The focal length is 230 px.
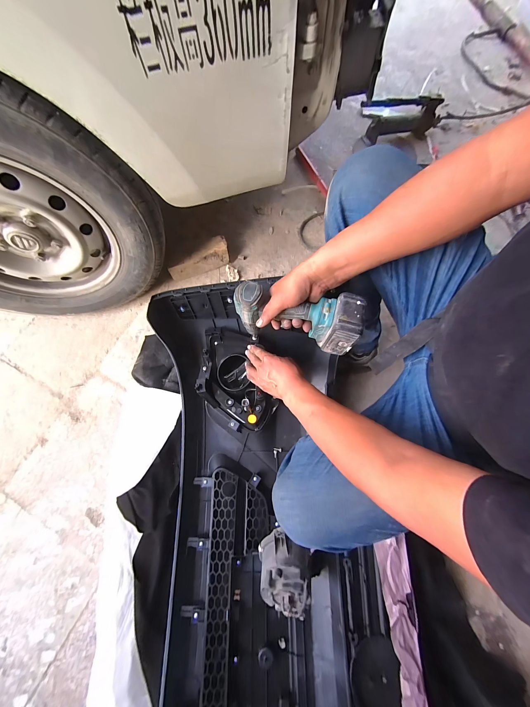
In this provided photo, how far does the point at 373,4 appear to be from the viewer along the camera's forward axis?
551 mm

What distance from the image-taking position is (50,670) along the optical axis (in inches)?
22.15

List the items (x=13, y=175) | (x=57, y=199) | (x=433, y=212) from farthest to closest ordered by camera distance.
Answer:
(x=57, y=199)
(x=13, y=175)
(x=433, y=212)

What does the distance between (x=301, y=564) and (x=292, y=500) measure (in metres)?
0.269

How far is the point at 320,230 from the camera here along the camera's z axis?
3.028 feet

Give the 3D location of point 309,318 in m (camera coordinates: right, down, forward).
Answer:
(0.082, -0.065, 0.434)

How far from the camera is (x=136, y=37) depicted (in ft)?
1.044

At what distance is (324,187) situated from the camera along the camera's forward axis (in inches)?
37.14

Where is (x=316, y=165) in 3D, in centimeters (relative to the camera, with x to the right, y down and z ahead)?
(22.1, -80.7, 100.6)

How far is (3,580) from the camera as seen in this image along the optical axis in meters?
0.618

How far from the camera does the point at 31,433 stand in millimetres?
722

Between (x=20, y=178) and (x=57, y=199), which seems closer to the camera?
(x=20, y=178)

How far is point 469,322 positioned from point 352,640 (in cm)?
71.1

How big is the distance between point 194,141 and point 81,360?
73.3 centimetres

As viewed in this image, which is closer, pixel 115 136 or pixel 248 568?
pixel 115 136

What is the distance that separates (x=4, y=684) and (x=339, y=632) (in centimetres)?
80.2

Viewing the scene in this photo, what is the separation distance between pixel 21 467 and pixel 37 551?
0.765 ft

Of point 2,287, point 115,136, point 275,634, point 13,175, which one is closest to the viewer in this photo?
point 115,136

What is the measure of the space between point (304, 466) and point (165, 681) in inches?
24.99

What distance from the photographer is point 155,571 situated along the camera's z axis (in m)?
0.590

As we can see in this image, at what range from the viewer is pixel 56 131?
1.349 feet

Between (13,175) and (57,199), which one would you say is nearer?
(13,175)

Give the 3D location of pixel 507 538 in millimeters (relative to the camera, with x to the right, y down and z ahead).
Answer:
(174, 133, 168)
